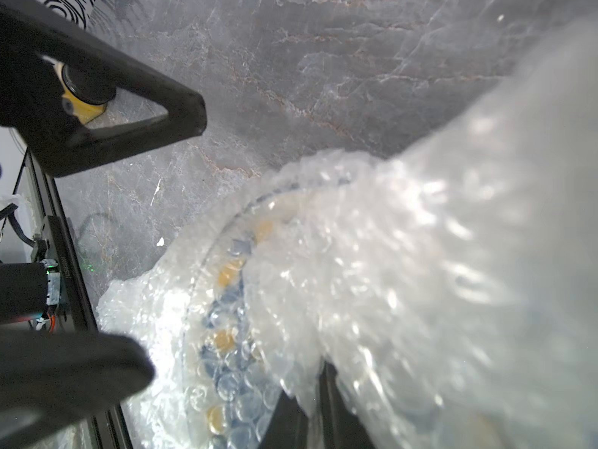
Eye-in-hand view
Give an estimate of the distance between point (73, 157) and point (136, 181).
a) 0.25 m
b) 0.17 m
b
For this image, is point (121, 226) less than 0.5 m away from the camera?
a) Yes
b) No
a
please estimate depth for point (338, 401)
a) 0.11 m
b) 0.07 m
b
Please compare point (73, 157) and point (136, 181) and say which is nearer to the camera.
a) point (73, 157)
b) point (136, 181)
a
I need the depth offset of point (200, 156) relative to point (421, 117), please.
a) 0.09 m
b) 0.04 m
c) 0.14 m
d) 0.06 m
a
